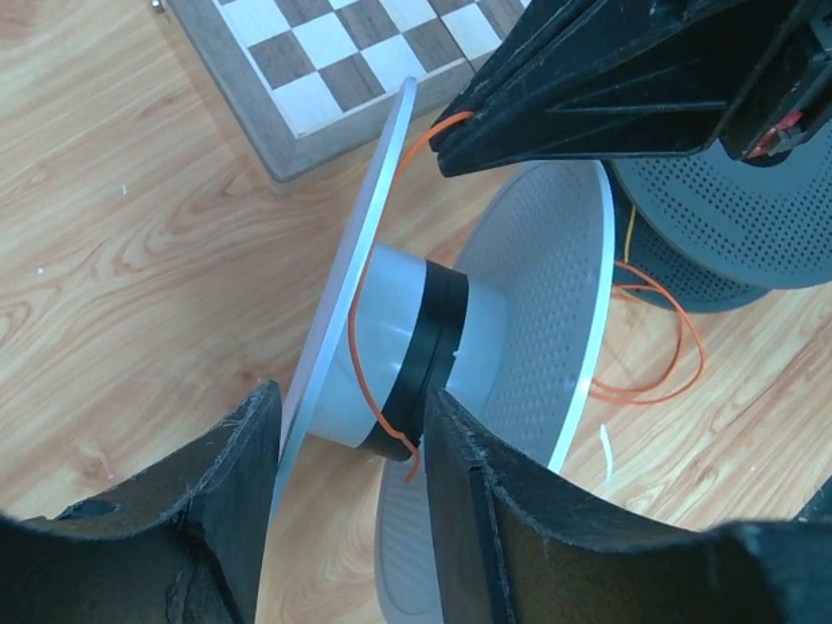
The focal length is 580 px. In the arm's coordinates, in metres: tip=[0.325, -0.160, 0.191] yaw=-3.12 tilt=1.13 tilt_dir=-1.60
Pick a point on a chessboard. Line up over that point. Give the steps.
Chessboard: at (309, 59)
Spot straight below the gripper: (334, 414)
Offset right in the image: about -0.010 m
Offset up in the image: about 0.215 m
Image right, in the arm's axes = (cos(yaw), sin(yaw)) = (cos(-3.12), sin(-3.12)) = (-1.000, -0.022)
Image up, in the arm's axes = (-sin(yaw), cos(yaw)) = (0.022, -1.000)
Move = offset right * image right + offset up * image up = -0.010 * (-1.000, -0.022) + 0.215 * (0.022, -1.000) = (0.015, -0.215) m
New position = tip + move = (0.325, -0.160) + (0.015, -0.215) = (0.340, -0.375) m
Distance to move = sqrt(0.015^2 + (-0.215)^2) = 0.216 m
Already lined up (within 0.02 m)? 0.216 >= 0.02, so no
